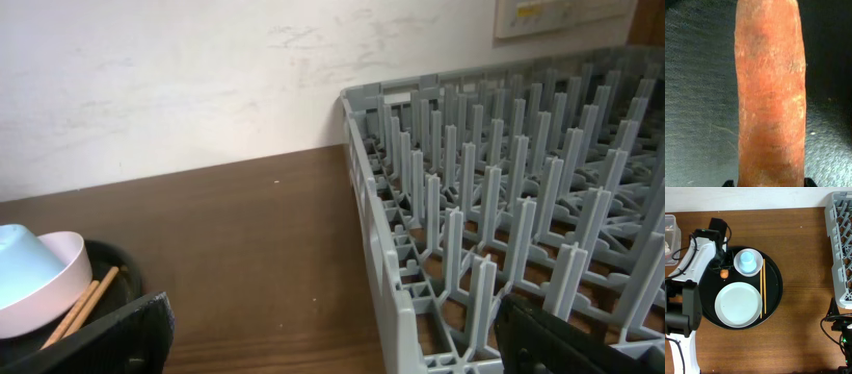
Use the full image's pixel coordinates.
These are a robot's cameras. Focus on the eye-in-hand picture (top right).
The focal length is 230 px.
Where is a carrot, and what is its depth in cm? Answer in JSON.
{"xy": [771, 89], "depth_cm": 7.7}
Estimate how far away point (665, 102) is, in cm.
11.8
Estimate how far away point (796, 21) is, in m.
0.08
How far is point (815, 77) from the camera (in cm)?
12.0
